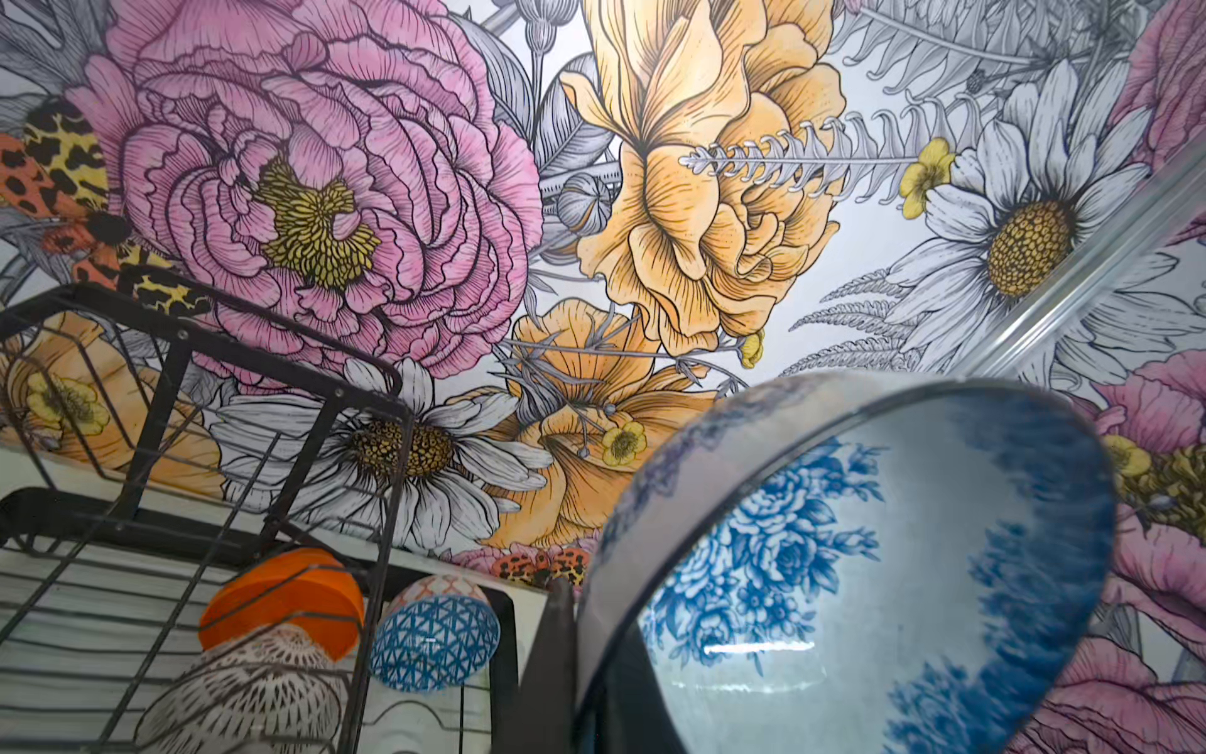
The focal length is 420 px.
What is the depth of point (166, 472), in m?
0.43
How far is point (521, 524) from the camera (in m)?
0.56
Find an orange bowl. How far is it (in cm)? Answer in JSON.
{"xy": [280, 601], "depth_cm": 31.9}
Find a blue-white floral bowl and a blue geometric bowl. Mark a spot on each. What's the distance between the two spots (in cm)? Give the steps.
Blue-white floral bowl: at (848, 555), depth ≈ 12.0 cm
Blue geometric bowl: at (434, 643), depth ≈ 40.2 cm
Difference across the image ≈ 29.5 cm
Depth difference = 40.2 - 12.0 = 28.2 cm
Total distance = √(difference across the image² + depth difference²) = √(29.5² + 28.2²) = 40.8 cm
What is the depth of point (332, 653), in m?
0.33
